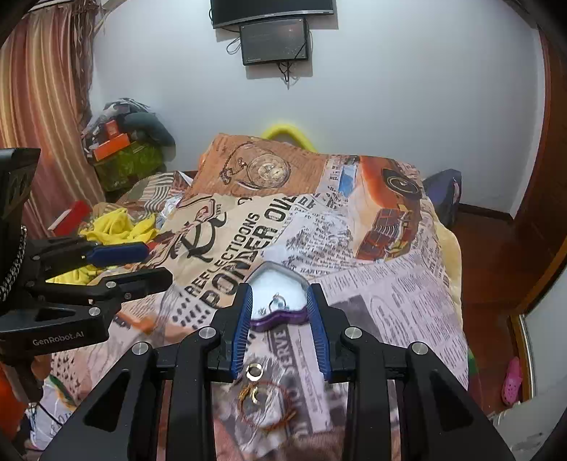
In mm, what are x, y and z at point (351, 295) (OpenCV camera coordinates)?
(96, 91, 296)

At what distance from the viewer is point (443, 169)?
122.1cm

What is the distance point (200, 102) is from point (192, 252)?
137.3 cm

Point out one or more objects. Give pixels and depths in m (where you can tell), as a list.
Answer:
- tin [279, 314]: 0.260 m
- thin red bracelet [273, 406]
- gold ring [255, 371]

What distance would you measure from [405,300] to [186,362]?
0.304 meters

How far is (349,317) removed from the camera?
26.9 cm

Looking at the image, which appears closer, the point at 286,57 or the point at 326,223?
the point at 326,223

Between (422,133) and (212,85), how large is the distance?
4.567 feet

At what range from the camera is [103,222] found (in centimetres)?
53.6

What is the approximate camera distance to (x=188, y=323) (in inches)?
10.19

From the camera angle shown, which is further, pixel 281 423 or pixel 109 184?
pixel 109 184

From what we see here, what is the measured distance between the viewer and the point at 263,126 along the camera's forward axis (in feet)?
4.437

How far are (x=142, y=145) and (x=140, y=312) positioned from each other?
1565 millimetres

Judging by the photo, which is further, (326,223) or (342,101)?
(342,101)

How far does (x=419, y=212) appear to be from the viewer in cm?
50.5

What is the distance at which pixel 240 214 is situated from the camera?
43.1 centimetres

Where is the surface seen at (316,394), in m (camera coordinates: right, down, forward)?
(0.037, 0.173, 0.189)

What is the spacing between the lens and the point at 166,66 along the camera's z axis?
111.4 centimetres
